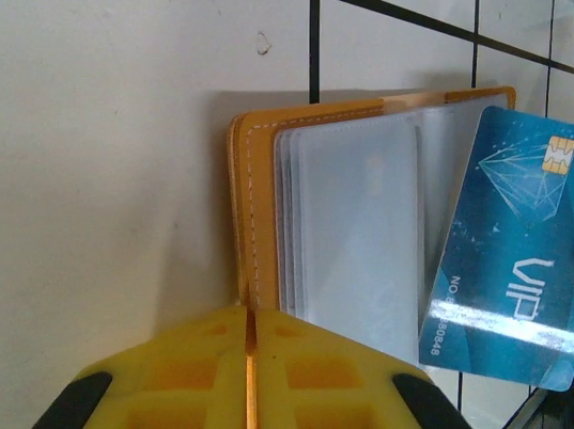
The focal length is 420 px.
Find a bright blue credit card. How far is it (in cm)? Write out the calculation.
Pixel: (507, 249)
Edge pixels: (493, 377), (553, 120)
Apparent span = sqrt((553 - 493)^2 + (377 - 120)^2) = 264 px
True span ≈ 8.4 cm
Distance = focal length * true span / apparent span = 420 * 8.4 / 264 = 13.4 cm
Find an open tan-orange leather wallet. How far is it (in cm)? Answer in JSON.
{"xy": [261, 206], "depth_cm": 9.0}
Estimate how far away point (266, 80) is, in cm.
10.0
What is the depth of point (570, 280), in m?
0.133
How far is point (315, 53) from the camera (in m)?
0.110
